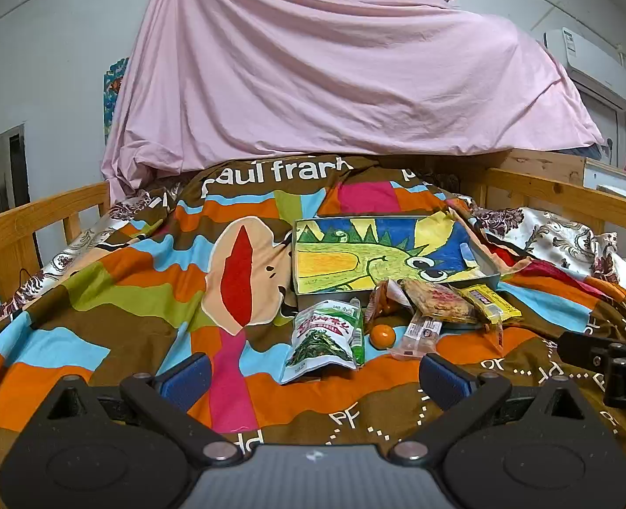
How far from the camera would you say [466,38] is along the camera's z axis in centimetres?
70.4

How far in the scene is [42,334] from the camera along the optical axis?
23.8cm

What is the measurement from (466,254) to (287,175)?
44.4 cm

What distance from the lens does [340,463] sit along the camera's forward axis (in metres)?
0.05

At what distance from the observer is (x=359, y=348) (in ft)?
1.18

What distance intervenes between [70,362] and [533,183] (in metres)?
0.91

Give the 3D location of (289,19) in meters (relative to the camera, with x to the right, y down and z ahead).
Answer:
(-0.073, -0.720, 0.802)

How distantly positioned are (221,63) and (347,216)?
0.67 meters

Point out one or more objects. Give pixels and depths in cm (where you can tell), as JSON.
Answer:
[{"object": "small orange fruit", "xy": [383, 335], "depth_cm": 38.0}, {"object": "pink sheet", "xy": [335, 73], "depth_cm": 80.6}, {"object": "red-printed cracker pack", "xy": [438, 306], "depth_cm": 37.2}, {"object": "yellow packet", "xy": [493, 304], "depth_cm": 38.9}, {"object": "clear-wrapped bar", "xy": [419, 337]}, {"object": "green-and-white pouch", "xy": [324, 339], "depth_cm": 34.0}]

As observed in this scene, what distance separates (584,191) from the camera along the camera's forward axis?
0.49m

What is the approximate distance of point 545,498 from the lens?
33 mm

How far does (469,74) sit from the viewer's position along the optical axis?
2.378 ft

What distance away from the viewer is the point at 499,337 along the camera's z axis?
34.1cm

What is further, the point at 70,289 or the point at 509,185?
the point at 509,185

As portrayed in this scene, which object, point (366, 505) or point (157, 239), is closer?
point (366, 505)

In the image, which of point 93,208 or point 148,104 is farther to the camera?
point 148,104

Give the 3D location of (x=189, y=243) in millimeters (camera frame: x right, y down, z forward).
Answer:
(-224, -21, 562)

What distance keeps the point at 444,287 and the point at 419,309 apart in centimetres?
7.3
